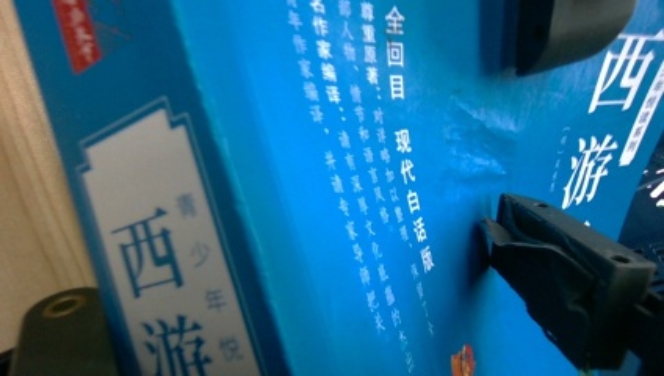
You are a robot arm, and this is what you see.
The camera is separated from the spot at (642,218) by 0.33 metres.
In the real scene, the spot at (642,218) and the spot at (30,229) are separated by 0.46 metres, point to point.
Looking through the camera, the spot at (30,229) is about 0.08 metres away.
